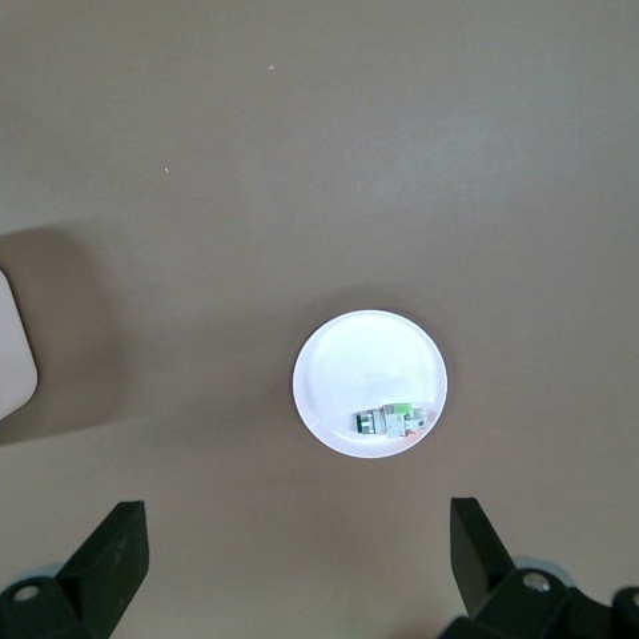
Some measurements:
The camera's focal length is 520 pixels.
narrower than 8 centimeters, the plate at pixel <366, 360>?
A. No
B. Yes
A.
